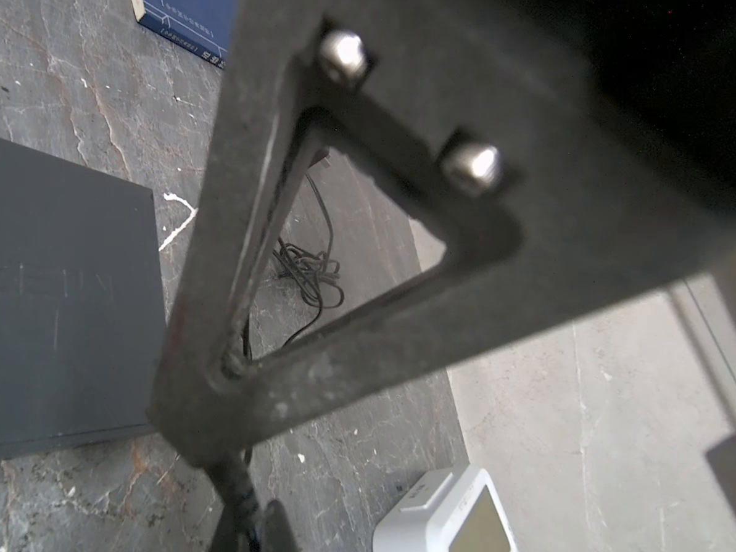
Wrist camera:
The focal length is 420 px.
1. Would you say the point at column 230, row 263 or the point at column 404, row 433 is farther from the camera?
point at column 404, row 433
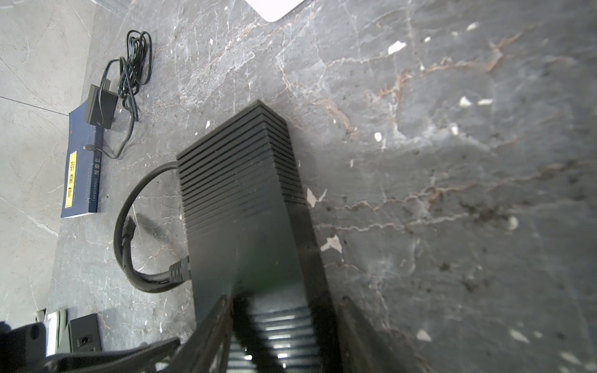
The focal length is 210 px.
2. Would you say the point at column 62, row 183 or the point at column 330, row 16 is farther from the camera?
point at column 62, row 183
